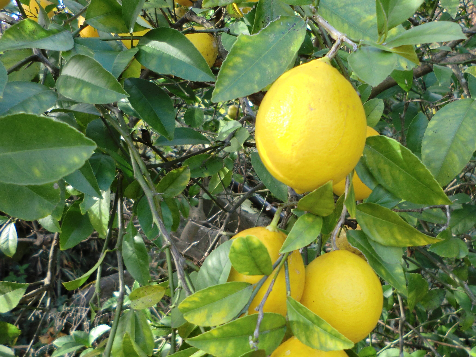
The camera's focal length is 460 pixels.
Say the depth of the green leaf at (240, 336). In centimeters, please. 29.3 cm
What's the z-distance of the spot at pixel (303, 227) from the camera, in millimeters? 322 mm
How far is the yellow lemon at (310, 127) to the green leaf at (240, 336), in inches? 5.6 in
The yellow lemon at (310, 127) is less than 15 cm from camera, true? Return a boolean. false
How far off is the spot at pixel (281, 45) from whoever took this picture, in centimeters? 31.6 cm
